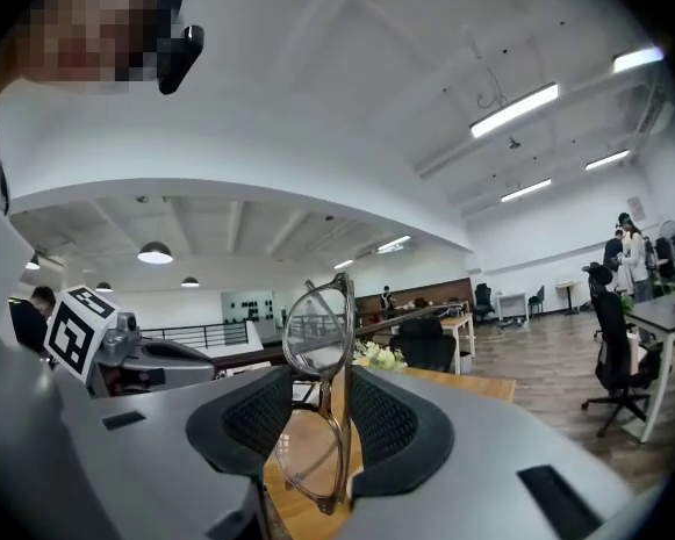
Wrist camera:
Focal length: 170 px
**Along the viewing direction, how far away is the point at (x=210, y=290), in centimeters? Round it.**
512 cm.

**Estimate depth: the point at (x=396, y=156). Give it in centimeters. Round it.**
257 cm.

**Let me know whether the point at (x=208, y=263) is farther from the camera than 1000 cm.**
No.

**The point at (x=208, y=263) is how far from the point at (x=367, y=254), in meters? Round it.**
5.49 m.

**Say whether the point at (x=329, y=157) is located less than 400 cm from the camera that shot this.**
Yes.

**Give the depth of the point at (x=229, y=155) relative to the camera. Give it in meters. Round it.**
1.05 m.

